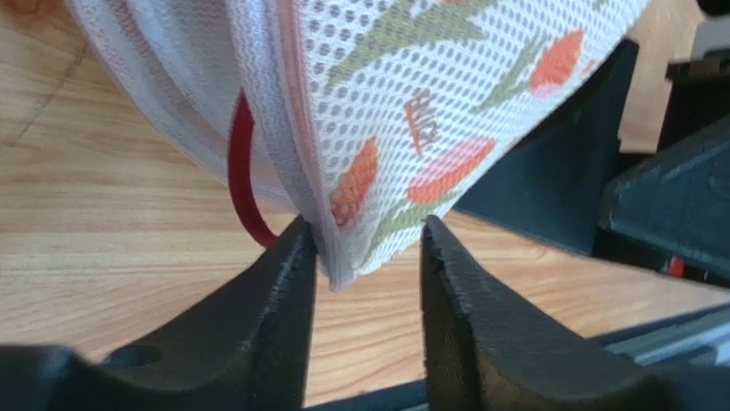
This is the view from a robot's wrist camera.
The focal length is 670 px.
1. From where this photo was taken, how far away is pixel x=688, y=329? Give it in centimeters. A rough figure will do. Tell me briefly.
Around 54 centimeters.
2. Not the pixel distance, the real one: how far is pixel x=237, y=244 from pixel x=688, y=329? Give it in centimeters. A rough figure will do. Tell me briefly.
Best guess: 46 centimeters.
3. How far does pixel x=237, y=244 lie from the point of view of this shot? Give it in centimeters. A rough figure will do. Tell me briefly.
Close to 20 centimeters.
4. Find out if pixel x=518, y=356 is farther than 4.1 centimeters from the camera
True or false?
true
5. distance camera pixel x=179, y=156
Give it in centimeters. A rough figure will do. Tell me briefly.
Around 18 centimeters.
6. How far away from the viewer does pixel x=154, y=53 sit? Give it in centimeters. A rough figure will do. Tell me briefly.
Around 13 centimeters.
